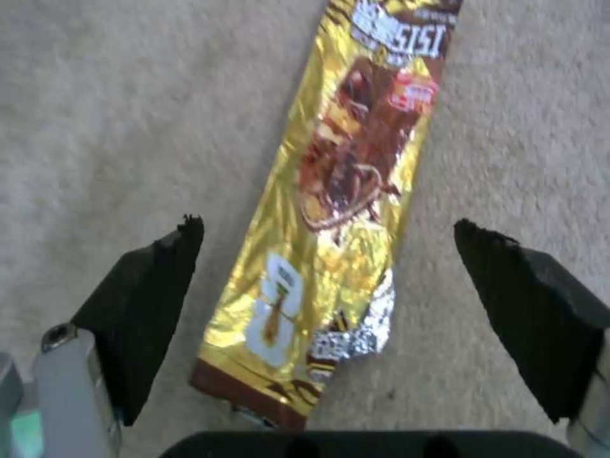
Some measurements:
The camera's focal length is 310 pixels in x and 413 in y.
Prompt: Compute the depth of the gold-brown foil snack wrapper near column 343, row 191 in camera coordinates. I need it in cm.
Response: 15 cm

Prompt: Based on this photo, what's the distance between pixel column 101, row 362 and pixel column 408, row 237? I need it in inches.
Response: 6 in

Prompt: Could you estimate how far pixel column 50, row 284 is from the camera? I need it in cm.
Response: 13 cm

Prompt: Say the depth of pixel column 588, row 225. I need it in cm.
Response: 19 cm

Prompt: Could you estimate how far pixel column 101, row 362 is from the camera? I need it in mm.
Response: 69 mm

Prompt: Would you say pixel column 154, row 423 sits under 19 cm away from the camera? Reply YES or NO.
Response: YES

